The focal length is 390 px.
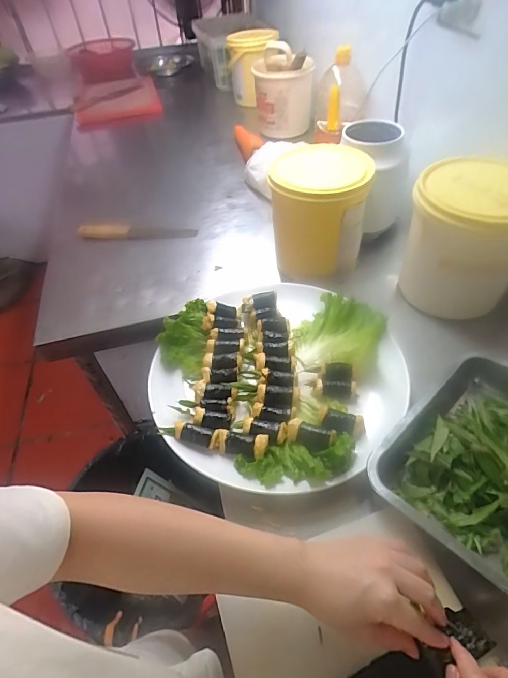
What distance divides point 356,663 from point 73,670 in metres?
0.259

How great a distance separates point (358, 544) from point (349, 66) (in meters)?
0.916

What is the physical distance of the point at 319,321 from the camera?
60.1 centimetres

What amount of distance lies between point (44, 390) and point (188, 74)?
4.677 feet

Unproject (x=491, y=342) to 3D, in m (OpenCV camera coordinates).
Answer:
(0.373, 0.006, 0.618)

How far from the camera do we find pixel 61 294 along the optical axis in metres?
0.764

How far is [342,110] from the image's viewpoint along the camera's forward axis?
0.926 metres

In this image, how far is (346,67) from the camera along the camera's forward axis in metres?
0.838

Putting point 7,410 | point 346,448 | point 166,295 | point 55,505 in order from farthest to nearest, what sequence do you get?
point 7,410 > point 166,295 > point 346,448 > point 55,505

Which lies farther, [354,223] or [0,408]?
[0,408]

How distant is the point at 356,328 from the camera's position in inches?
22.35

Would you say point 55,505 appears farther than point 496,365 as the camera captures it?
No

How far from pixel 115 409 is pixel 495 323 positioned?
31.38 inches

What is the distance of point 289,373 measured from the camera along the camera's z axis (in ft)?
1.780

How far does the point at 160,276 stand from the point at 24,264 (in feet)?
5.382

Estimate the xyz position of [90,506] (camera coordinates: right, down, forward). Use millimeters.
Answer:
(-131, 134, 313)

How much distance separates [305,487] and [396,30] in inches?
37.22

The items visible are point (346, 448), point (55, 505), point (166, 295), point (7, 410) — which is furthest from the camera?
point (7, 410)

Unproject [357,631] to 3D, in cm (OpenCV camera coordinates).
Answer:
(8.5, 24.0, 32.3)

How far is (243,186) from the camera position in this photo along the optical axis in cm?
101.4

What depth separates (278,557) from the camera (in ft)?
1.109

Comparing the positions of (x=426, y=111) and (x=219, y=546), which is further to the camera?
(x=426, y=111)

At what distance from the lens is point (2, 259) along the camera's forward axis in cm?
202.3
